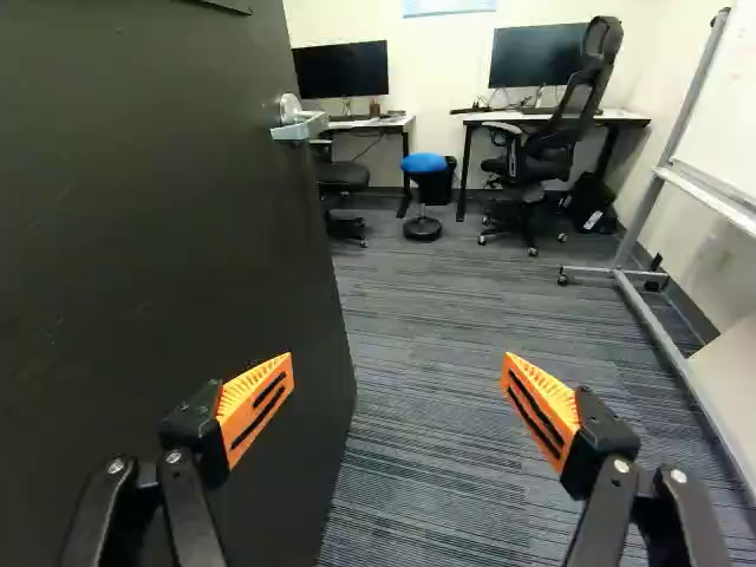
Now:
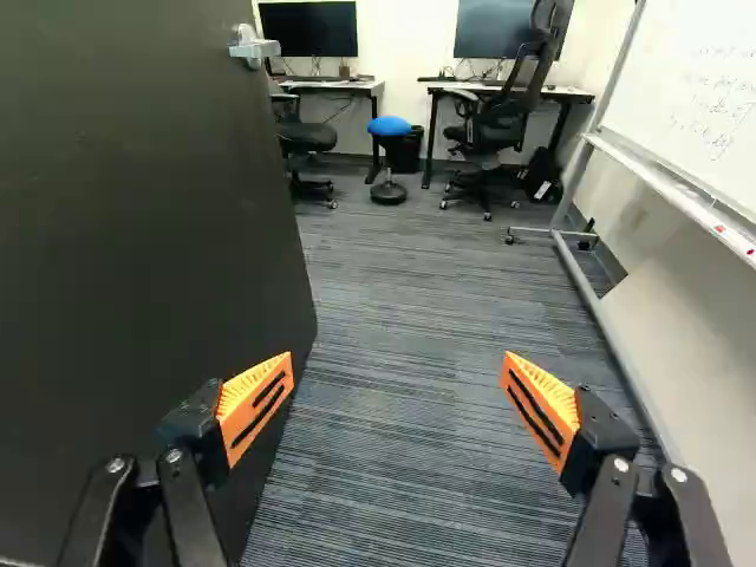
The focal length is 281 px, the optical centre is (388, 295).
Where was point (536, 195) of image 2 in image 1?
[586, 226]
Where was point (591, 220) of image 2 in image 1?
[657, 256]
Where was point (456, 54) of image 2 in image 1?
[491, 85]
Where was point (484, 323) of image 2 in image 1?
hidden
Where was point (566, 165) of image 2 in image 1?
[618, 193]
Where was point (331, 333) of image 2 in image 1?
[370, 401]
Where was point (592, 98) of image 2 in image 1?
[647, 122]
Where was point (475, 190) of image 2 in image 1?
[516, 223]
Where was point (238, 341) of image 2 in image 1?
[273, 472]
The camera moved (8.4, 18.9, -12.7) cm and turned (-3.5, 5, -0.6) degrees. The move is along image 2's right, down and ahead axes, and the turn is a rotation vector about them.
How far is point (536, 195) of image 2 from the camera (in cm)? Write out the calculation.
Match in image 1: (586, 226)
Lens distortion: small
Corrected for the turn = (586, 226) rotated by (3.5, -5, 0.6) degrees = (555, 214)
Disparity in x = 555 - 536 = 19 px
Pixels from centre = 555 - 388 = 167 px
Depth = (focal length * move right - pixels from centre * move ahead) / disparity = (281 * 8.4 - 167 * (-12.7)) / 19 = (2360.4 - (-2120.9)) / 19 = 4481.3 / 19 = 235.9 cm
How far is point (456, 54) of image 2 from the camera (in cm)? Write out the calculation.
Match in image 1: (491, 85)
Lens distortion: small
Corrected for the turn = (491, 85) rotated by (3.5, -5, 0.6) degrees = (471, 65)
Disparity in x = 471 - 456 = 15 px
Pixels from centre = 471 - 388 = 83 px
Depth = (focal length * move right - pixels from centre * move ahead) / disparity = (281 * 8.4 - 83 * (-12.7)) / 15 = (2360.4 - (-1054.1)) / 15 = 3414.5 / 15 = 227.6 cm
